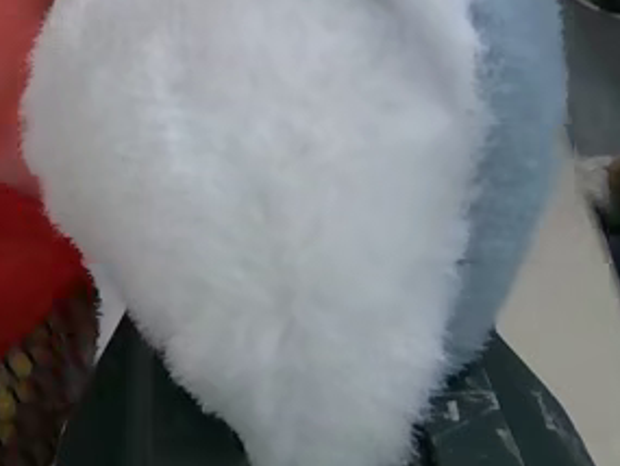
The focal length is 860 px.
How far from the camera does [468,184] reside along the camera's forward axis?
0.06m

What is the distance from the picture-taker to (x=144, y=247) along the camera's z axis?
6.3 cm

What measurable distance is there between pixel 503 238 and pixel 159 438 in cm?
2.9

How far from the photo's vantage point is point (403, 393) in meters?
0.06

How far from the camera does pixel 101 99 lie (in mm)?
63

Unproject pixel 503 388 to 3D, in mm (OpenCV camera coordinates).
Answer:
(15, 12, 70)

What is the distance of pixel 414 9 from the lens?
59mm

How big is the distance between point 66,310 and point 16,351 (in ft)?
0.03

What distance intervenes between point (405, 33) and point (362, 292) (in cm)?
1.8

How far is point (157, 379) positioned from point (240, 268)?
0.01 meters

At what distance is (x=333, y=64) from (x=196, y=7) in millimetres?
11

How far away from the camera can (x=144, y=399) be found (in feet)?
0.21

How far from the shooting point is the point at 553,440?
0.07 m

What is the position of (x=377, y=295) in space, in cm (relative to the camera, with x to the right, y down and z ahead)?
(0.4, 0.4, 6.1)

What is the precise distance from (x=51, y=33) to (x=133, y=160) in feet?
0.05

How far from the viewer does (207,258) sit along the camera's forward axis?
0.200 ft

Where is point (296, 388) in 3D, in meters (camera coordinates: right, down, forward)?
(-0.001, 0.011, 0.061)

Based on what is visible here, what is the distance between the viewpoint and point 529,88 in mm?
63
